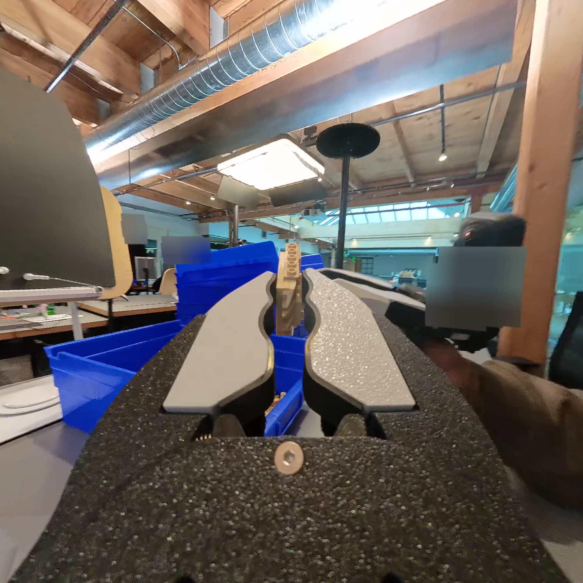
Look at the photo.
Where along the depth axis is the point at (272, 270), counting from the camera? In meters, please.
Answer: It's about 0.428 meters away.
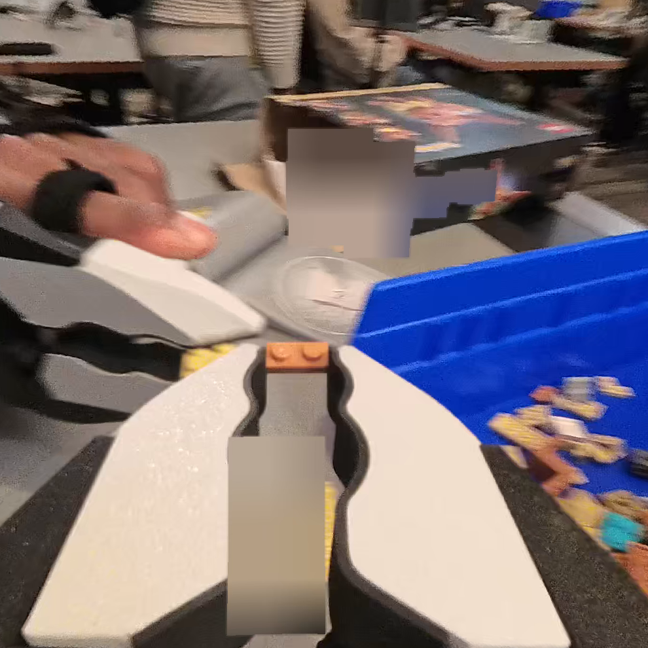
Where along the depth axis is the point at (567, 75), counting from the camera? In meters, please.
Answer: It's about 2.680 meters away.
